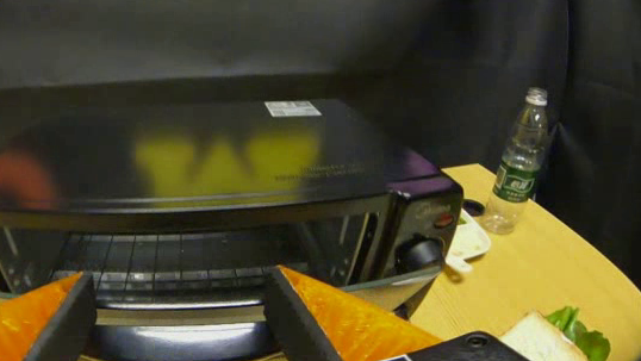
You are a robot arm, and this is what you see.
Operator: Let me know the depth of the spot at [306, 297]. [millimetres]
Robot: Its depth is about 134 millimetres.
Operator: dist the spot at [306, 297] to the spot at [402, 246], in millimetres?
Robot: roughly 99 millimetres
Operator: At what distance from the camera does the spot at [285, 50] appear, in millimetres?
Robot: Somewhere near 530 millimetres.
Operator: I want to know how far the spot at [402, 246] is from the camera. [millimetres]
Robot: Estimated at 218 millimetres.
